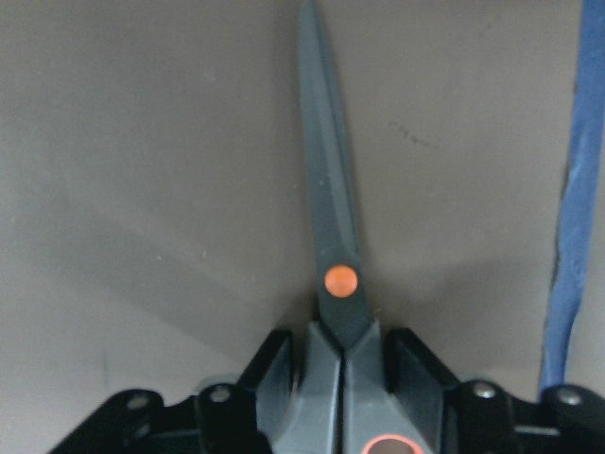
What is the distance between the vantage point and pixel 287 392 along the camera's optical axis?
0.148m

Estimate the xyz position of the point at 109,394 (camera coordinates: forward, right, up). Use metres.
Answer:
(0.154, -0.070, -0.060)

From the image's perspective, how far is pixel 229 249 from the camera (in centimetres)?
14.2

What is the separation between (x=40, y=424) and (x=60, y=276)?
0.058 metres

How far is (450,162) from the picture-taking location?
136 mm

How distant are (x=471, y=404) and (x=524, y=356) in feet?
0.194

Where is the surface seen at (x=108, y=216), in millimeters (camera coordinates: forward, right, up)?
(139, -63, 3)

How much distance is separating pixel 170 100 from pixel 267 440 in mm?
97

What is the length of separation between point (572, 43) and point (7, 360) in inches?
8.21

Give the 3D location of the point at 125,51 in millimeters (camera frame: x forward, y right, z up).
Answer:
(127, -53, 51)

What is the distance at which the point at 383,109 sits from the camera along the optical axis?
132 mm

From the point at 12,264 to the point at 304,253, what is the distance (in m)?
0.096

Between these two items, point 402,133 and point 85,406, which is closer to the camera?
point 402,133

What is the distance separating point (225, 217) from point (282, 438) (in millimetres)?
77

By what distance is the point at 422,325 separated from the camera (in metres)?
0.149

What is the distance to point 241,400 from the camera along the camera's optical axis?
0.356 ft

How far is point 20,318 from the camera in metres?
0.147

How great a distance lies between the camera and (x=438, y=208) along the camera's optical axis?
0.457 ft

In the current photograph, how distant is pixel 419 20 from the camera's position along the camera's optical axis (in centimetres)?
12.6

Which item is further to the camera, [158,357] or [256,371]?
[158,357]
